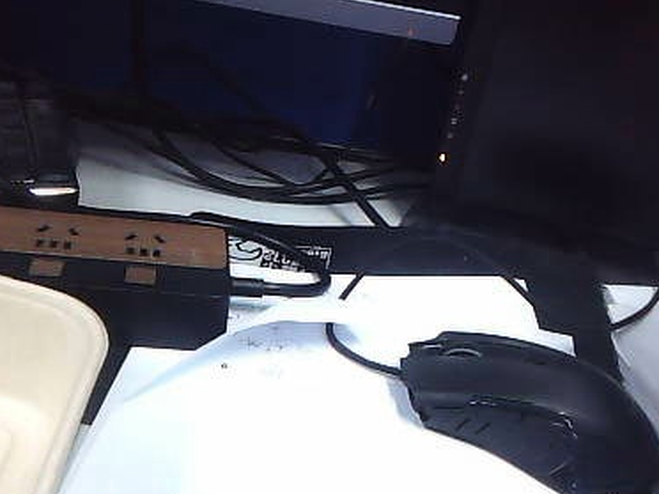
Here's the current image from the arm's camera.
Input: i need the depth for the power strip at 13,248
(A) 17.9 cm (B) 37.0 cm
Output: (B)
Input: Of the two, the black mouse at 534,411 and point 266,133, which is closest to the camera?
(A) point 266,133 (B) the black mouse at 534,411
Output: (B)
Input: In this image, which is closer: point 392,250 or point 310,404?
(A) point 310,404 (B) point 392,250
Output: (A)
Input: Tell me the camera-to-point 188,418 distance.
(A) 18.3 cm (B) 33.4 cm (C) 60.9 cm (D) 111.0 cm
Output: (B)
